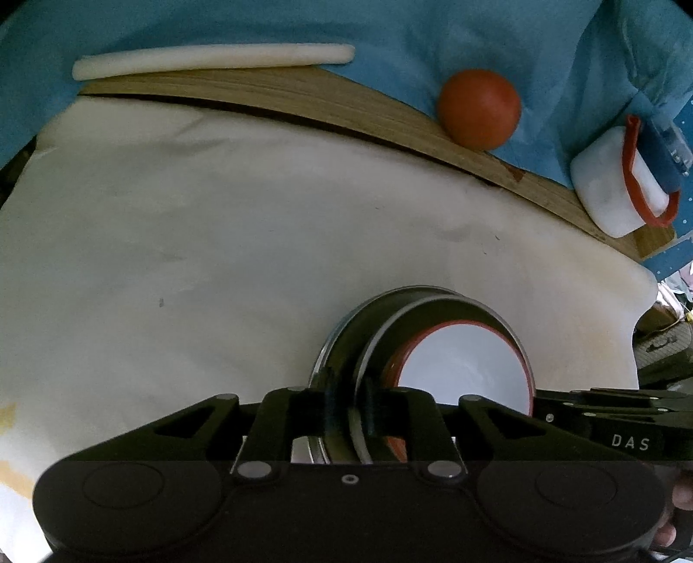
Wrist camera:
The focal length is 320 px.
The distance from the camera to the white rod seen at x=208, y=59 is seven inches.
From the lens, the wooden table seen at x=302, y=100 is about eight inches away.
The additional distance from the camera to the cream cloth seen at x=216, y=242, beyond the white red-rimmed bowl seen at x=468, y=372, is two inches.
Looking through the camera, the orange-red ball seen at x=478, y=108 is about eight inches away.
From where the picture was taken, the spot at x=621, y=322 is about thirteen inches away.
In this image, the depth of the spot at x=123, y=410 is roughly six inches.
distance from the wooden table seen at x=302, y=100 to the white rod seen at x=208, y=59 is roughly three inches
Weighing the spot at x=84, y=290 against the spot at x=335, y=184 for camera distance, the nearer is the spot at x=84, y=290.
